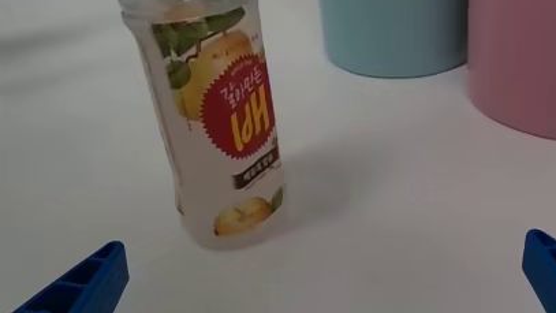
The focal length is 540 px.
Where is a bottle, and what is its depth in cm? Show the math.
Pixel: (194, 18)
Edge pixels: (143, 60), (261, 38)
Size in pixels = √((261 - 143)² + (60 - 38)²) = 120 px
Real size ≈ 6.0 cm
Distance from the camera = focal length × real size / size in pixels = 540 × 6.0 / 120 = 27.0 cm
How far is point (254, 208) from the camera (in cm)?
30.7
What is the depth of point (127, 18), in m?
0.258
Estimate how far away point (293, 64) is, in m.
0.531
